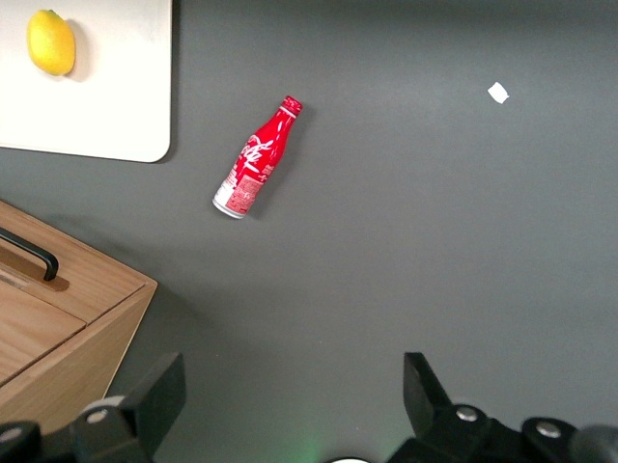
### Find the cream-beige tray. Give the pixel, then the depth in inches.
(126, 95), 21.5 inches

